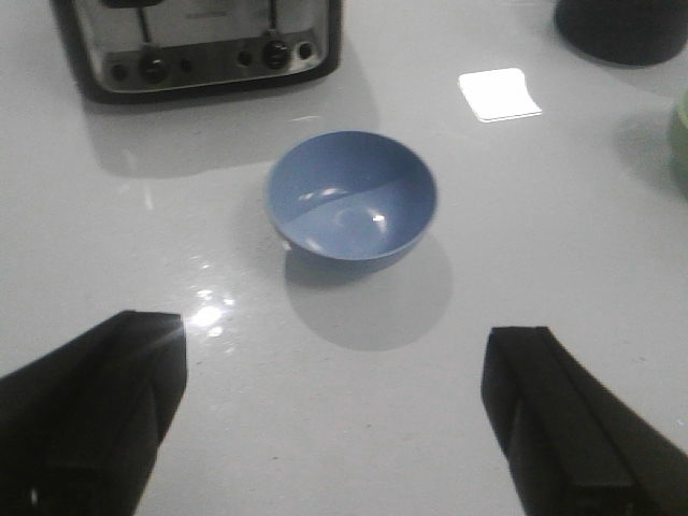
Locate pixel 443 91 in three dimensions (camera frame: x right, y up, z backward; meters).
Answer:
(0.108, 0.156, -0.581)

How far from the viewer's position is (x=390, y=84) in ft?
1.92

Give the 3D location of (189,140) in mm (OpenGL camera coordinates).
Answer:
(-151, 92, -516)

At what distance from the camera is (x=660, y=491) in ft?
0.22

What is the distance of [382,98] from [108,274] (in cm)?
32.7

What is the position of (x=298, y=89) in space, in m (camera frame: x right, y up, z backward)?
(-0.051, 0.157, -0.574)

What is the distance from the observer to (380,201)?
0.46 meters

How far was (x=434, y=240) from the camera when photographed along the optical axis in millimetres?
451

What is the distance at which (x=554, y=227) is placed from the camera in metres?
0.46

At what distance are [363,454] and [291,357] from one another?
8.3 centimetres

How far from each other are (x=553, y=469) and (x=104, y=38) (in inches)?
19.99

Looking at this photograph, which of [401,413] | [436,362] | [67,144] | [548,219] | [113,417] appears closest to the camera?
[113,417]

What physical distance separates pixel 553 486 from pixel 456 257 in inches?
14.62

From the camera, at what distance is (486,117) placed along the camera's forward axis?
556mm

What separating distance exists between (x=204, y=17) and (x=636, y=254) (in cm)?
43.2

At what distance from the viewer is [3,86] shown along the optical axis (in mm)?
556

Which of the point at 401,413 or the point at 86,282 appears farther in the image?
the point at 86,282

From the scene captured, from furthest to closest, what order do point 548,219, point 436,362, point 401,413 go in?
1. point 548,219
2. point 436,362
3. point 401,413

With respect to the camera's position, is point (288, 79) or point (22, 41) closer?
point (288, 79)

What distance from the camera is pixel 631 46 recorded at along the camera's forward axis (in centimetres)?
60.0

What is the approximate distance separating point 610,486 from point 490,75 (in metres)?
0.59

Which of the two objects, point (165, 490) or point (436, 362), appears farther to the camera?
point (436, 362)

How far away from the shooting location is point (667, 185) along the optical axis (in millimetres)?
502
